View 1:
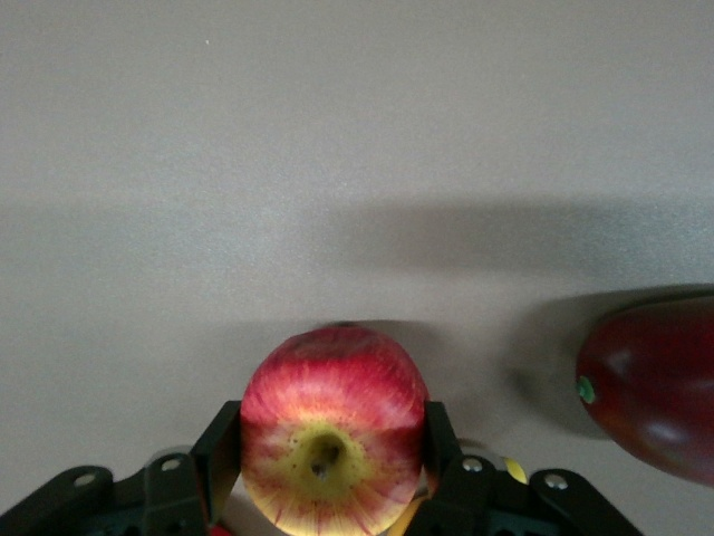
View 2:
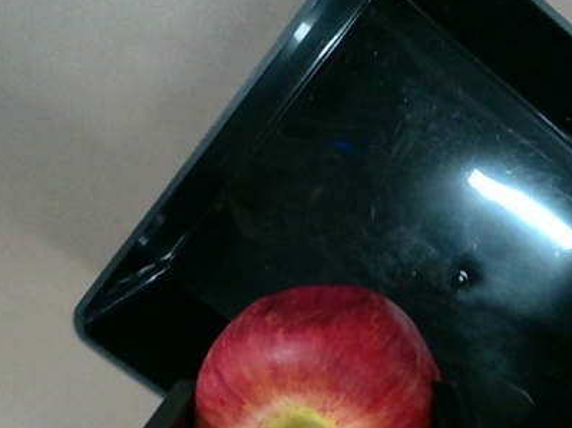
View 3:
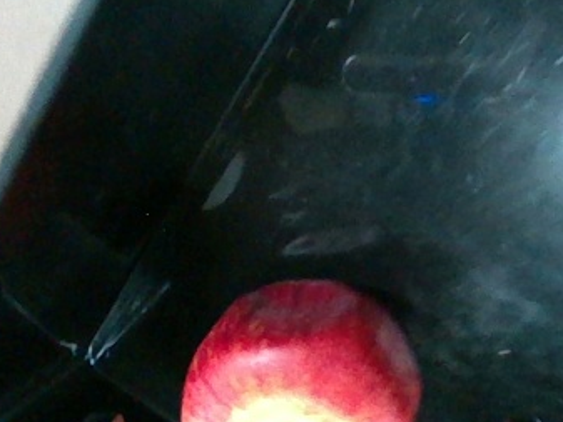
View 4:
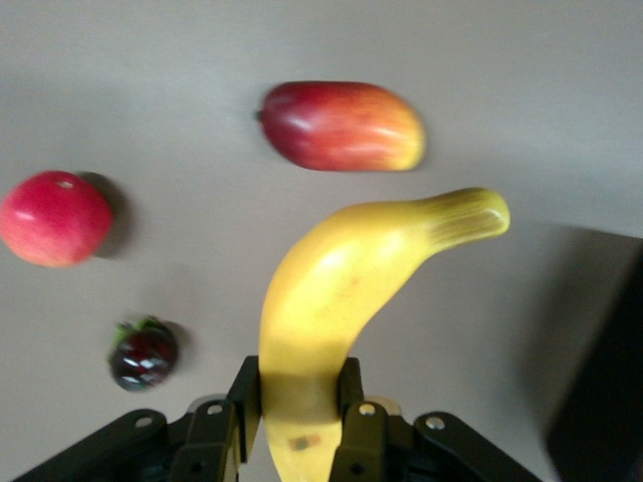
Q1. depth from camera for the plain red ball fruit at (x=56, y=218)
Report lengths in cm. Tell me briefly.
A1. Approximately 29.8 cm.

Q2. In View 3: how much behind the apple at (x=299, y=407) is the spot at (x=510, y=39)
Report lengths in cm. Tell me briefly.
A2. Estimated 2.6 cm.

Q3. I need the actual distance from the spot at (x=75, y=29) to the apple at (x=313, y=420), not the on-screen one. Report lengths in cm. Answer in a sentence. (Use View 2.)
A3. It comes to 30.9 cm.

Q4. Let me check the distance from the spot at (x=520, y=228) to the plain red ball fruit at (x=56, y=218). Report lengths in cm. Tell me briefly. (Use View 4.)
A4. approx 37.4 cm

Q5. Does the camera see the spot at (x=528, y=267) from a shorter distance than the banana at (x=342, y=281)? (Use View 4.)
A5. no

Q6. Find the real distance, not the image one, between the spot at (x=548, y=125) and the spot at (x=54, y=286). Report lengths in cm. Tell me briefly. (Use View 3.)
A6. ~15.6 cm

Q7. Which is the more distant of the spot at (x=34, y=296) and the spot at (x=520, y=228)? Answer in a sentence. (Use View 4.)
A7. My answer is the spot at (x=34, y=296).

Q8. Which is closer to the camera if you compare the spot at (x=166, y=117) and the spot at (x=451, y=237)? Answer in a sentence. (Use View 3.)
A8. It looks like the spot at (x=166, y=117) is nearer.

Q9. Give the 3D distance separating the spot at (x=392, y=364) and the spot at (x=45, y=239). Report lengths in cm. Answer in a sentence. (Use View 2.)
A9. I get 31.1 cm.

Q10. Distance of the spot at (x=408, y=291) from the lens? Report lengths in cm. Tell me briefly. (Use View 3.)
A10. Somewhere near 22.1 cm.

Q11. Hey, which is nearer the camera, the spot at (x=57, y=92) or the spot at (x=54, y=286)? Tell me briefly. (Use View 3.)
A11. Closer: the spot at (x=57, y=92)

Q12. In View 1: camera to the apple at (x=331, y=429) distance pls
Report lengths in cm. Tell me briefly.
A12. 13.7 cm from the camera.

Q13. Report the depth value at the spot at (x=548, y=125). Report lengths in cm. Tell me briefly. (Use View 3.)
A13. 20.0 cm, roughly.

